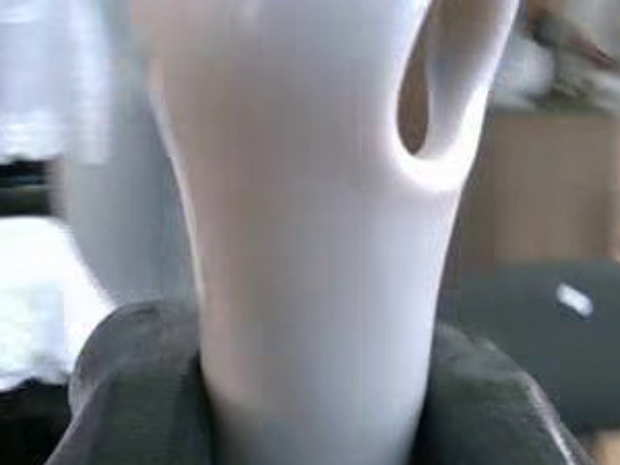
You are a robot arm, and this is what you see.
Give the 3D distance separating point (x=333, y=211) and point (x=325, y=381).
1.5 centimetres
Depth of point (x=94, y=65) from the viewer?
99.0 centimetres
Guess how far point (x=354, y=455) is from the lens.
7.2 centimetres
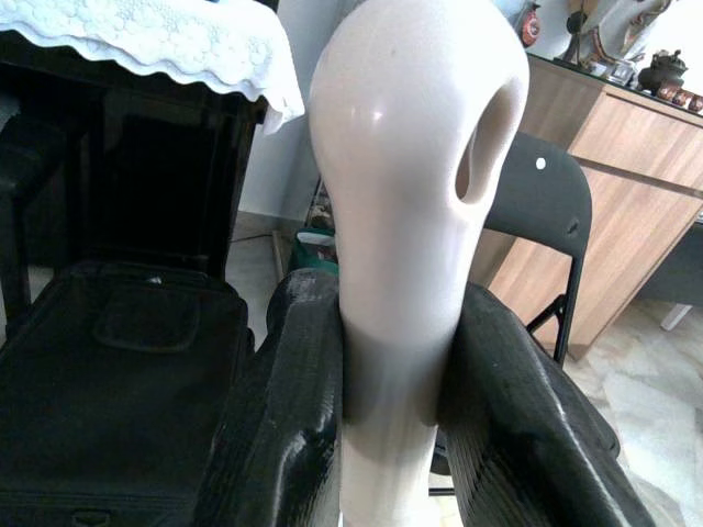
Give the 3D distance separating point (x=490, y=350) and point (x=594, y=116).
112.5 centimetres
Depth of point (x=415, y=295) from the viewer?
6.6 centimetres
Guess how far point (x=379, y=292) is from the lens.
6.7 centimetres
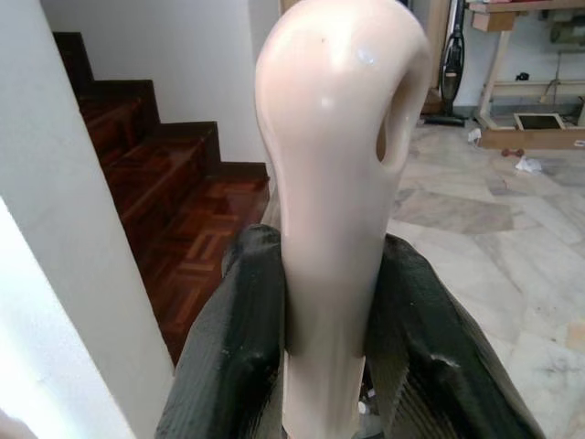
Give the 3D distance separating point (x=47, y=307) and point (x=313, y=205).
50.3 centimetres
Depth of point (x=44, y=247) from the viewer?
42.1 centimetres
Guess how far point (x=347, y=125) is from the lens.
5.8 centimetres
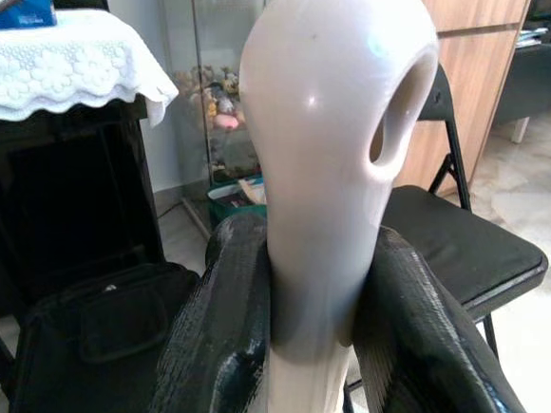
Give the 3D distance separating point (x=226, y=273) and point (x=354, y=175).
2.8 centimetres
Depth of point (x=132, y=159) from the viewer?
84.9 centimetres
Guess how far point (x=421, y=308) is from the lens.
6.1 centimetres
